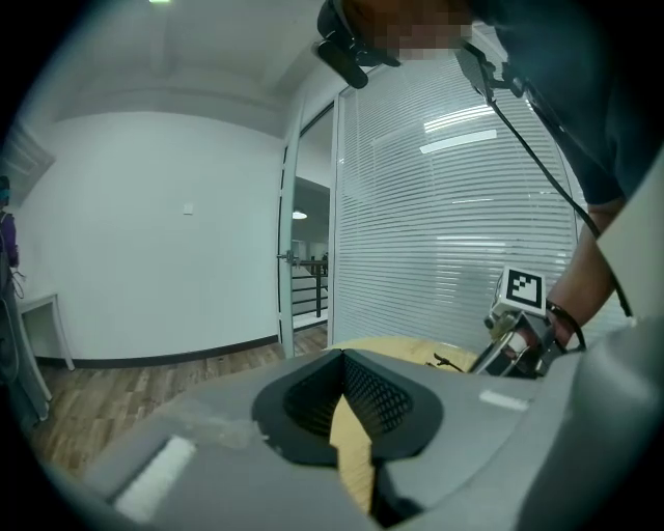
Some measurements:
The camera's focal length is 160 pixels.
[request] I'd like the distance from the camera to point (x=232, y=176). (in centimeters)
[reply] Roughly 131.2 cm
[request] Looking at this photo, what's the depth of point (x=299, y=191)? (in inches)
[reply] Roughly 88.5 in
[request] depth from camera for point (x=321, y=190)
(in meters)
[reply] Roughly 2.315 m
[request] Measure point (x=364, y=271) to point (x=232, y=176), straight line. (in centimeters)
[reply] Roughly 159.6 cm
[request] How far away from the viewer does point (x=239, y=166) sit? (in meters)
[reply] Roughly 1.335 m
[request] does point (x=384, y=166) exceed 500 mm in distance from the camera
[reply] Yes
